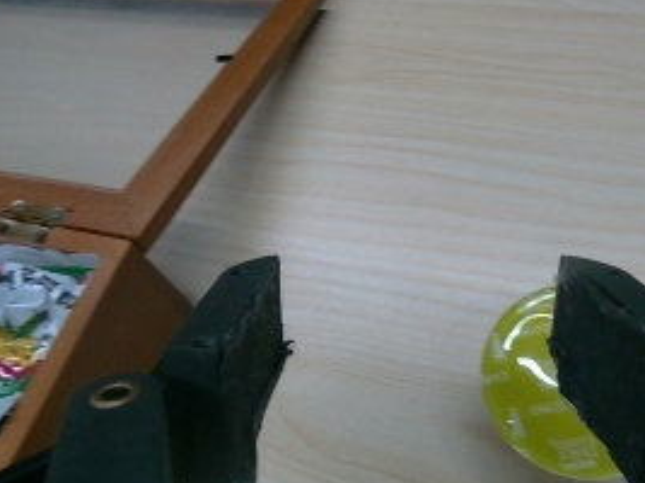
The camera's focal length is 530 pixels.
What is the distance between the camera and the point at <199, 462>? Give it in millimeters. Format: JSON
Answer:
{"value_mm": 73}
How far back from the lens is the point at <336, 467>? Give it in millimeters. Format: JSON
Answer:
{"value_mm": 170}
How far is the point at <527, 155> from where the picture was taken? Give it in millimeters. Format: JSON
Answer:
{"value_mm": 220}
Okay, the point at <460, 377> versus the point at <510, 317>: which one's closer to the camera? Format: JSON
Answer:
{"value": "point at <510, 317>"}
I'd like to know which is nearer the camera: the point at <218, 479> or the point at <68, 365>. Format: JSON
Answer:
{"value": "point at <218, 479>"}
